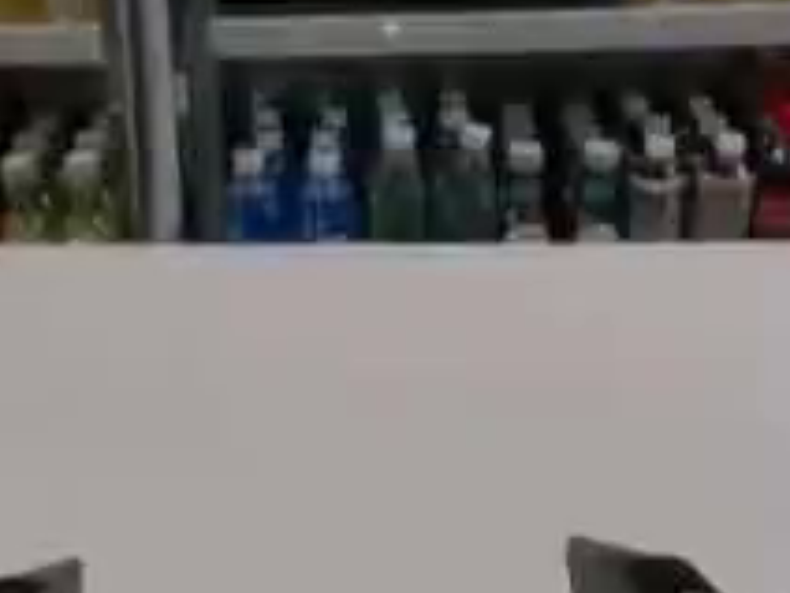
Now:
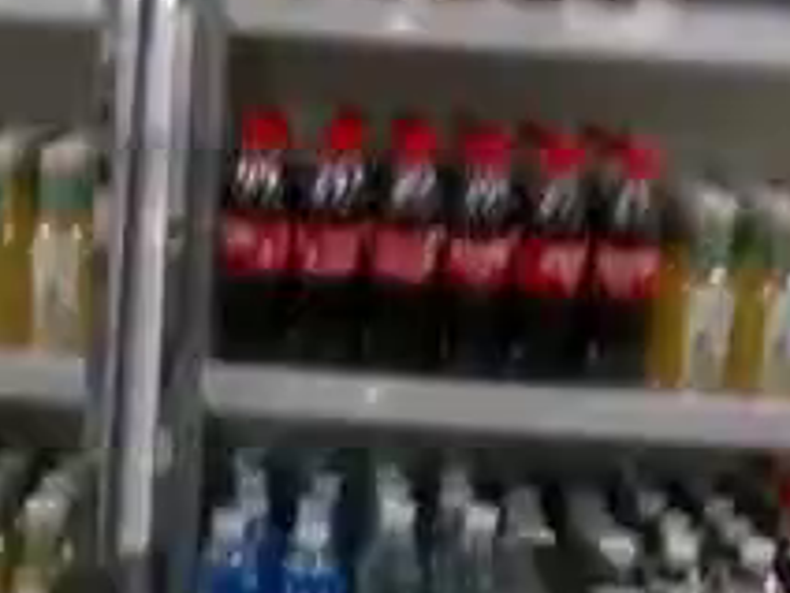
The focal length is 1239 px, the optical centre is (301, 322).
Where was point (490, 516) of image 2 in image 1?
[485, 132]
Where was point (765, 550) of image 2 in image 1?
[737, 142]
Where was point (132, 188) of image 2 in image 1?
out of view
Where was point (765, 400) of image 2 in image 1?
[739, 3]
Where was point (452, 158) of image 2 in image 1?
out of view
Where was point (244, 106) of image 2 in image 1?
out of view
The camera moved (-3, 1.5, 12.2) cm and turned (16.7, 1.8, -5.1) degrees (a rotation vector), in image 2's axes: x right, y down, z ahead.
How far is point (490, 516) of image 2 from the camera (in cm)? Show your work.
In image 1: (485, 132)
Lens distortion: small
Without the rotation = (485, 132) rotated by (-16.7, -1.8, 5.1) degrees = (445, 511)
Parallax in x = 445 - 490 = -45 px
Pixels from centre = 445 - 301 = 144 px
Depth = (focal length · move right - pixels from centre · move ahead) / parallax = (1239 · (-3) - 144 · 12.2) / (-45) = (-3717 - 1756.8) / (-45) = -5473.8 / (-45) = 121.6 cm
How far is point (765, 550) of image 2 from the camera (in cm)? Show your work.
In image 1: (737, 142)
Lens distortion: small
Without the rotation = (737, 142) rotated by (-16.7, -1.8, 5.1) degrees = (694, 543)
Parallax in x = 694 - 765 = -71 px
Pixels from centre = 694 - 301 = 393 px
Depth = (focal length · move right - pixels from centre · move ahead) / parallax = (1239 · (-3) - 393 · 12.2) / (-71) = (-3717 - 4794.6) / (-71) = -8511.6 / (-71) = 119.9 cm
